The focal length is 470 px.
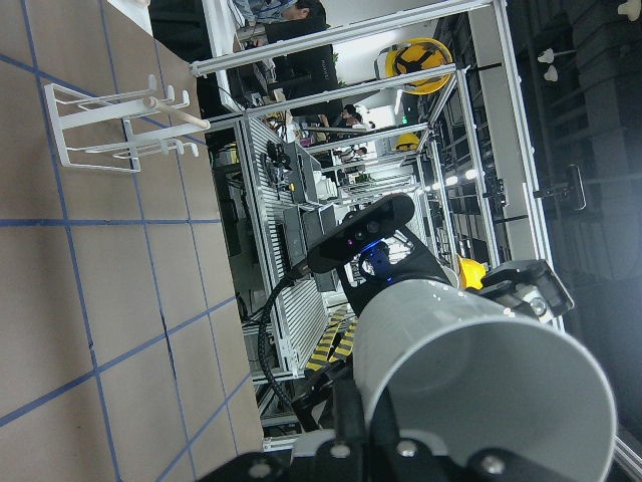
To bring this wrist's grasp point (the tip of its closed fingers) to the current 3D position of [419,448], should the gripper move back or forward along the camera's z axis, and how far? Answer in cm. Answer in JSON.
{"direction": "back", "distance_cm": 4.7}

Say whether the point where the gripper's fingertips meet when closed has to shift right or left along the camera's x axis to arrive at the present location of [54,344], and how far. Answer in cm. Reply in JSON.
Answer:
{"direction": "left", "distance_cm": 39.5}

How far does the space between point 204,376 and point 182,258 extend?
0.29 m

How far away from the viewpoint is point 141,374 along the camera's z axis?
86.1 centimetres

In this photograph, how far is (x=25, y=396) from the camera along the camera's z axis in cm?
59.3

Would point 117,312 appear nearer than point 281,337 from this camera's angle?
Yes

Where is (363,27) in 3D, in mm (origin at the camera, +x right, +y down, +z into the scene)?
(115, -623, 1346)

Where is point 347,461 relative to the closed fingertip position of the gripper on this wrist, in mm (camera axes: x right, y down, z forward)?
(-7, -6, -51)

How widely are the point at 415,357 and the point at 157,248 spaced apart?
0.88 meters

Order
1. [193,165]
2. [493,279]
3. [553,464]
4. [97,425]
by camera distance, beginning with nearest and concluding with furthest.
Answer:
[553,464] → [493,279] → [97,425] → [193,165]

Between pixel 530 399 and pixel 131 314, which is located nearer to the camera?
pixel 530 399

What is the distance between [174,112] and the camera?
782mm

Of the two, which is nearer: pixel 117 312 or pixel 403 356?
pixel 403 356

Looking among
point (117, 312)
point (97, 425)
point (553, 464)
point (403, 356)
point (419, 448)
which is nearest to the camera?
point (419, 448)

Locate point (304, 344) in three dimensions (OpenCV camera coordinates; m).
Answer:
(-0.098, 0.513, 2.339)

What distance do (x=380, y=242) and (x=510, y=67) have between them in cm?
129.2

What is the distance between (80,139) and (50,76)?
106 millimetres

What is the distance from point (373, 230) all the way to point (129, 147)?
2.413 ft

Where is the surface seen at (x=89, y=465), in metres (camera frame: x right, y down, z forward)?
(-0.346, 0.328, 0.684)

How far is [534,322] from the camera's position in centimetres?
14.4

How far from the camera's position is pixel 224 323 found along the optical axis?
51.51 inches

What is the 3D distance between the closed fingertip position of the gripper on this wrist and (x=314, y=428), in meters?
0.09

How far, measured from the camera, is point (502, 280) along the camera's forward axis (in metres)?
0.25

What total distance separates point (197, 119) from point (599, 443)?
34.10 inches

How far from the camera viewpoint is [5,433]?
55.3cm

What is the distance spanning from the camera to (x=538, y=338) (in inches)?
6.55

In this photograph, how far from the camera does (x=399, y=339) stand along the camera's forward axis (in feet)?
0.49
